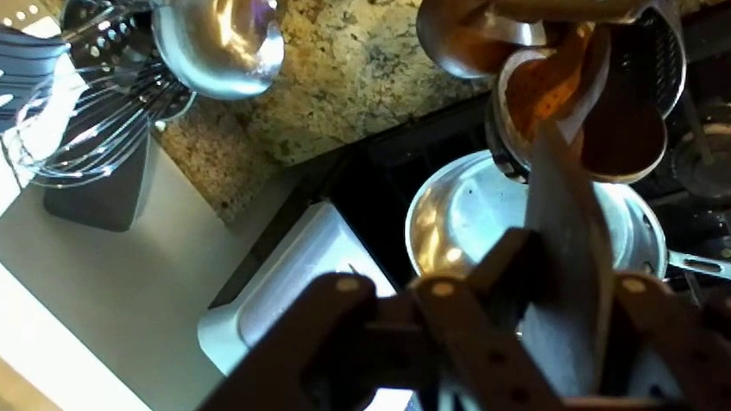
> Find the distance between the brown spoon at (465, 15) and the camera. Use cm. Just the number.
36.5
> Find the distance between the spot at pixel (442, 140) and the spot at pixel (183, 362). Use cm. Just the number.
34.2
